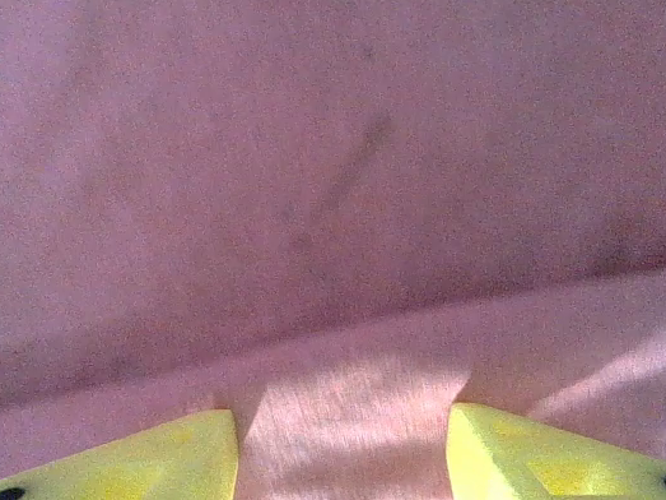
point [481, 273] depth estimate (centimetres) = 10.3
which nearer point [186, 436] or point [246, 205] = point [186, 436]
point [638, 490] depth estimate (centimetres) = 6.2
